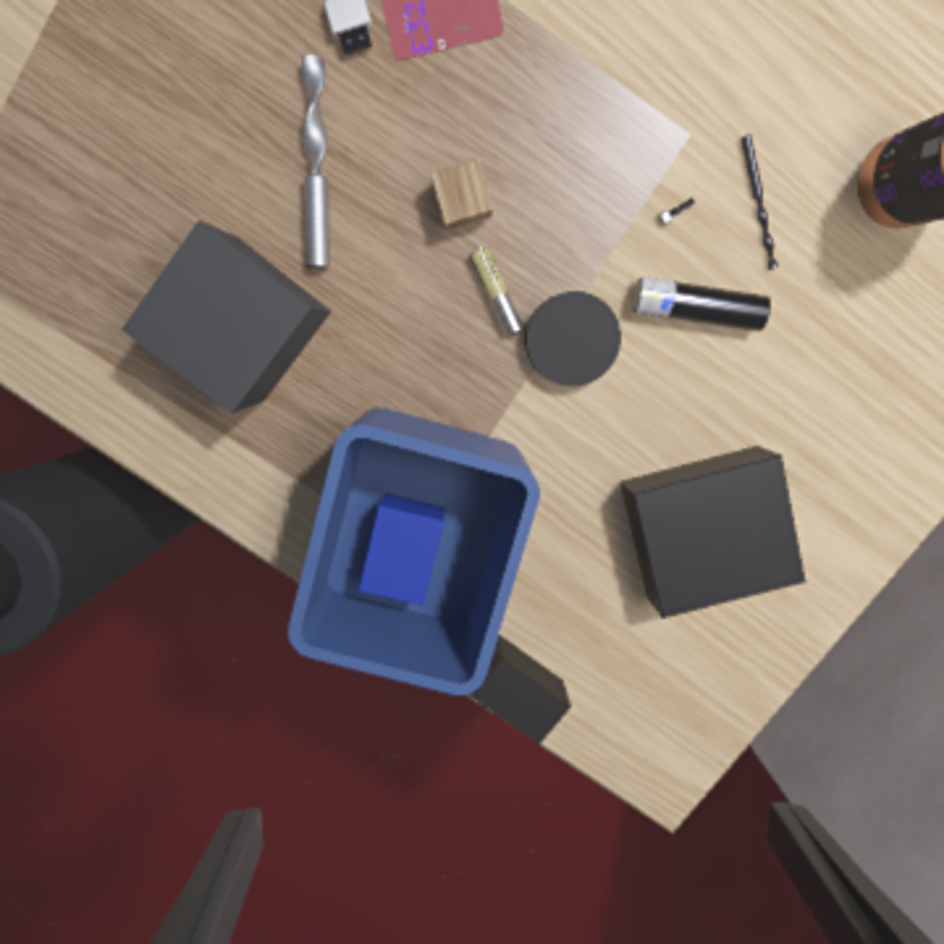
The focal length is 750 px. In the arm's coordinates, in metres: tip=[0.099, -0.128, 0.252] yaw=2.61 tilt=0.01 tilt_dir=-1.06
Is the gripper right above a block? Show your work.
Block: pixel (402, 549)
Where the gripper would land: (471, 458)
Offset right in the image ≈ -0.035 m
Offset up in the image ≈ -0.041 m
Image right, in the arm's axes = (cos(yaw), sin(yaw)) = (cos(2.61), sin(2.61)) = (-0.862, 0.507)
Image up, in the arm's axes = (-sin(yaw), cos(yaw)) = (-0.507, -0.862)
Move = offset right * image right + offset up * image up = -0.035 * (-0.862, 0.507) + (-0.041) * (-0.507, -0.862) = (0.051, 0.018) m
Goal = tip + move = (0.099, -0.128) + (0.051, 0.018) = (0.150, -0.110) m
Length of the move = sqrt(0.051^2 + 0.018^2) = 0.054 m
Lined up (within 0.02 m)? 0.054 >= 0.02, so no
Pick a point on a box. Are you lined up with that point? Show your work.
Box: pixel (714, 531)
Where the gripper would land: (471, 458)
Offset right in the image ≈ 0.120 m
Offset up in the image ≈ -0.033 m
Image right, in the arm's axes = (cos(yaw), sin(yaw)) = (cos(2.61), sin(2.61)) = (-0.862, 0.507)
Image up, in the arm's axes = (-sin(yaw), cos(yaw)) = (-0.507, -0.862)
Move = offset right * image right + offset up * image up = 0.120 * (-0.862, 0.507) + (-0.033) * (-0.507, -0.862) = (-0.087, 0.089) m
Goal = tip + move = (0.099, -0.128) + (-0.087, 0.089) = (0.012, -0.039) m
Length of the move = sqrt((-0.087)^2 + 0.089^2) = 0.124 m
Lined up (within 0.02 m)? 0.124 >= 0.02, so no
